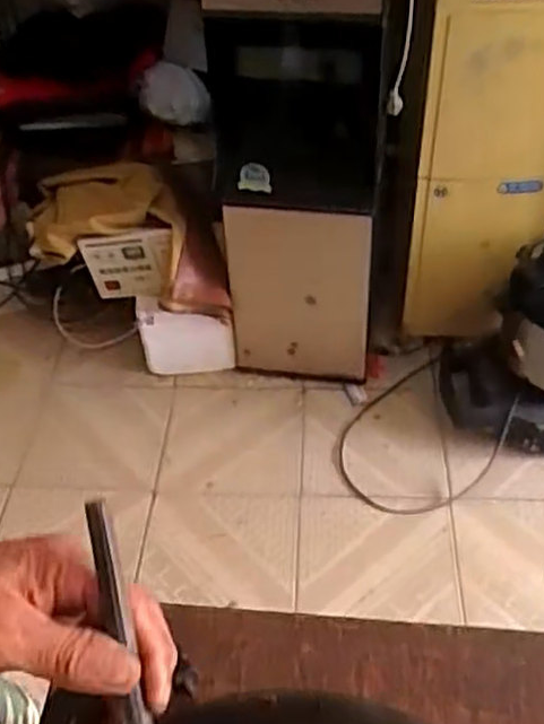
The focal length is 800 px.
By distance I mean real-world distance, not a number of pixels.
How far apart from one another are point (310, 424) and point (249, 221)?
0.491 metres

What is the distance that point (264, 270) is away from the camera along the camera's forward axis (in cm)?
162.5

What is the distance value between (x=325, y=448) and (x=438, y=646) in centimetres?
118.3

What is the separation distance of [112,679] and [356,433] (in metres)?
1.431

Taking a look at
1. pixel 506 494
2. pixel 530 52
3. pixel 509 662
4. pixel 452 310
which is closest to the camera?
pixel 509 662

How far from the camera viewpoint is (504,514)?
5.257 feet

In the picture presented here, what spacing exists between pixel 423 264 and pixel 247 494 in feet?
2.125

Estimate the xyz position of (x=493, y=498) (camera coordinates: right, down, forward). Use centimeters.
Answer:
(45.2, 28.0, 163.9)

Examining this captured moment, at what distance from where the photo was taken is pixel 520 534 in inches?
61.32

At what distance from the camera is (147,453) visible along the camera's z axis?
178.6 cm

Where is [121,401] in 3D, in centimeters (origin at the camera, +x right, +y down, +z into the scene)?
(-35.3, 9.3, 187.3)

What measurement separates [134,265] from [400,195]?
0.594 meters

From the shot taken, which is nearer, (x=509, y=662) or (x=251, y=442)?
(x=509, y=662)

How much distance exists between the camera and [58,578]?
371mm

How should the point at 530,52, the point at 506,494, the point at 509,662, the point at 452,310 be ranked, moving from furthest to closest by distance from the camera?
1. the point at 452,310
2. the point at 506,494
3. the point at 530,52
4. the point at 509,662

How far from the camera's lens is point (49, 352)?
2039mm

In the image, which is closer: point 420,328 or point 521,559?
point 521,559

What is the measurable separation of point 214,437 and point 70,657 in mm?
1433

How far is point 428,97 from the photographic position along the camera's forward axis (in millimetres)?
1505

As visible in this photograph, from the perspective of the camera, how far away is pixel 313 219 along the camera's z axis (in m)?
1.520

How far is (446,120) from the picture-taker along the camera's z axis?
5.015 feet

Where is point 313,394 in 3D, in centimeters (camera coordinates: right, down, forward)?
(9.6, 7.6, 184.3)

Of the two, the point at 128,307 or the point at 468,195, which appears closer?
the point at 468,195
